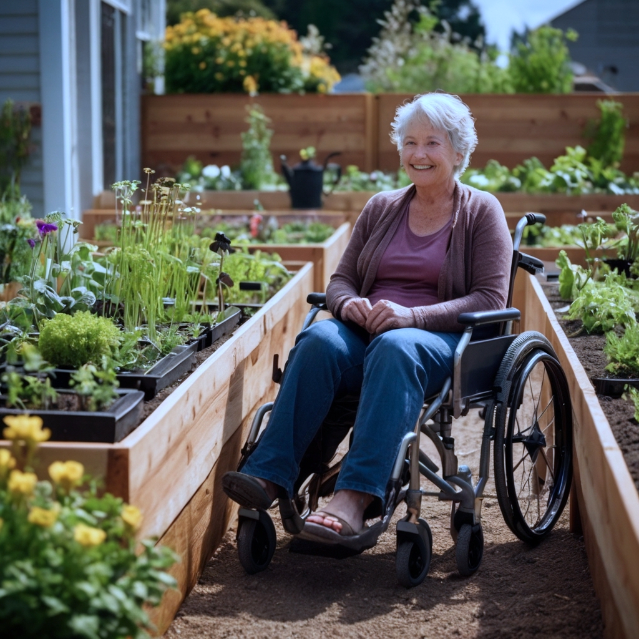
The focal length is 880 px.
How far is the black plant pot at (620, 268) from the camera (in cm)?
359.0
